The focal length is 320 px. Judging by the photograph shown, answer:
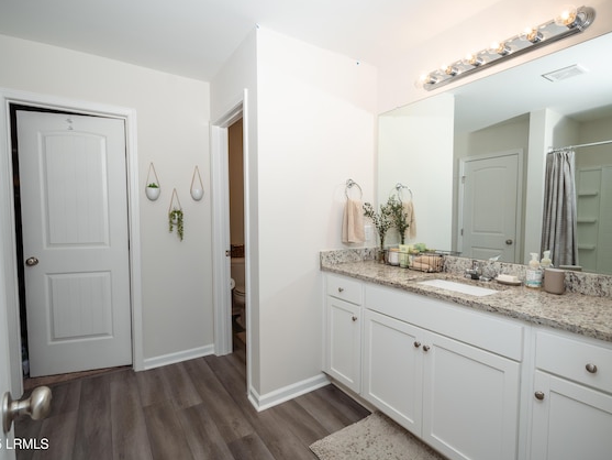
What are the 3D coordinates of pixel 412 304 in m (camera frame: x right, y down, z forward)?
(0.55, 0.38, 1.62)

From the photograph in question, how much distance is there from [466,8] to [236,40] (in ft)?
4.58

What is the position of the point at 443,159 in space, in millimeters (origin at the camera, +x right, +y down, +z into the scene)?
(930, -478, 2136)

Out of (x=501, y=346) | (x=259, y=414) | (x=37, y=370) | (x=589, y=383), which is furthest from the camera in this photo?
(x=37, y=370)

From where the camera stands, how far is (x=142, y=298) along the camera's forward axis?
259 centimetres

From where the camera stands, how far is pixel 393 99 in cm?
236

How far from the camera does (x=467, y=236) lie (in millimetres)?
1996

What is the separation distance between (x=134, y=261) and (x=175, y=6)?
1.79 m

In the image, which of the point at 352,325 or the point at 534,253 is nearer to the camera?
the point at 534,253

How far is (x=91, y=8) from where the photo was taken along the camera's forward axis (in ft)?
5.97

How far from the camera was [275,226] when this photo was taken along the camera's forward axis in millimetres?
2066

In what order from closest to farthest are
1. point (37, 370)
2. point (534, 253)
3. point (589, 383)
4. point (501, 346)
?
point (589, 383)
point (501, 346)
point (534, 253)
point (37, 370)

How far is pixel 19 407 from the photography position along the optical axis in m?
0.59

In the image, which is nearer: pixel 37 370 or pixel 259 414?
pixel 259 414

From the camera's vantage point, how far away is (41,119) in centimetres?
235

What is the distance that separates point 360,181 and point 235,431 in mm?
1850

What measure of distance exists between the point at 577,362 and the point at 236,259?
3.23 meters

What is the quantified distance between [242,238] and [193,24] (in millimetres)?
2565

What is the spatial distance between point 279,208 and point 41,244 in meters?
1.81

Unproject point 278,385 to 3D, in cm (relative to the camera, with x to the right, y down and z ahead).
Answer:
(-18, 103, 212)

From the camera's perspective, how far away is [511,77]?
5.61 feet

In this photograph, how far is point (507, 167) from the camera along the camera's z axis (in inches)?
69.9

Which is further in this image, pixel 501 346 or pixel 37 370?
pixel 37 370
